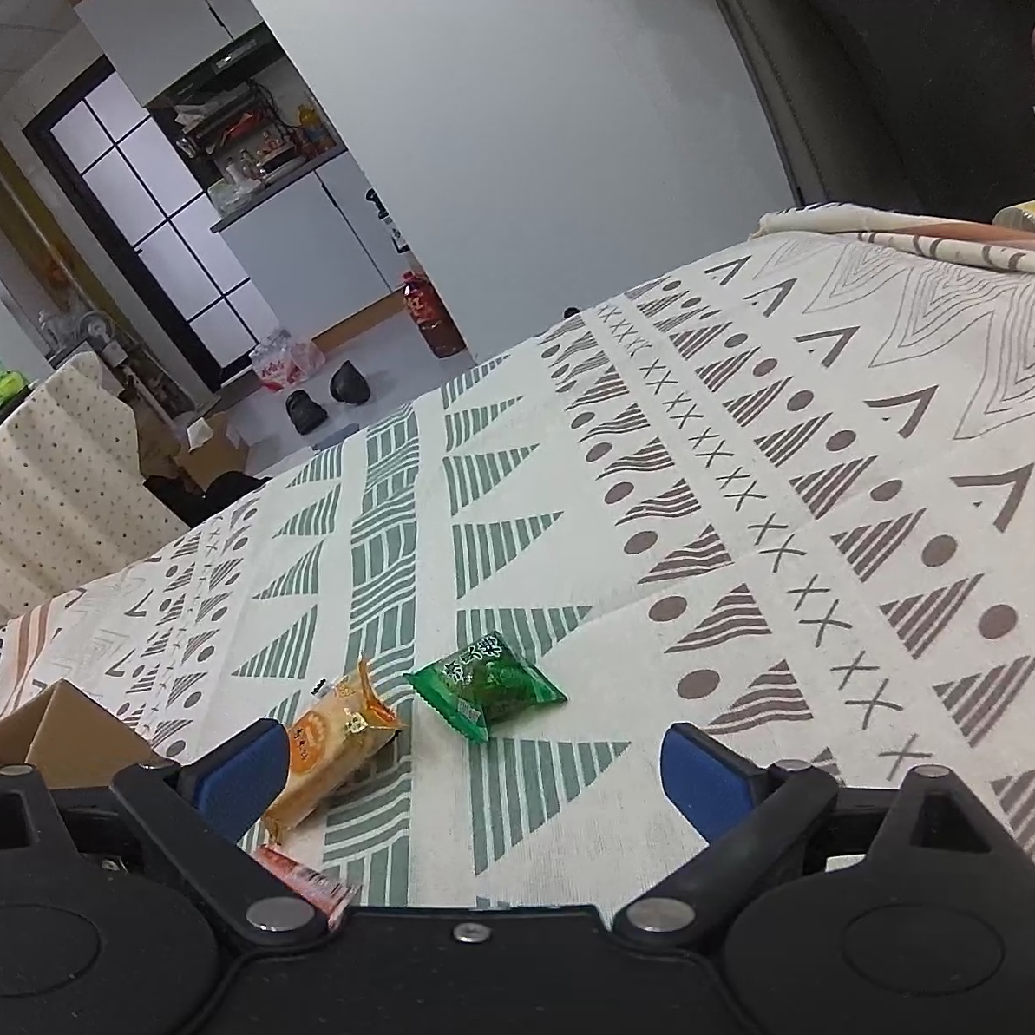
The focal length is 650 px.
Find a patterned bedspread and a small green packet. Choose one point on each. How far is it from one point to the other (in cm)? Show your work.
Patterned bedspread: at (822, 499), depth ~ 27.4 cm
Small green packet: at (475, 687), depth ~ 27.3 cm
Gap across the image ~ 18.4 cm
Depth gap = 27.4 - 27.3 = 0.1 cm
Straight-line distance = sqrt(gap across the image**2 + depth gap**2) = sqrt(18.4**2 + 0.1**2) = 18.4 cm
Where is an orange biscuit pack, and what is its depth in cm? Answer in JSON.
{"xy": [345, 726], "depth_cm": 27.5}
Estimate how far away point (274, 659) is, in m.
0.42
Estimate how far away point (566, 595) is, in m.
0.32
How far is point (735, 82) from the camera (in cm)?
106.8
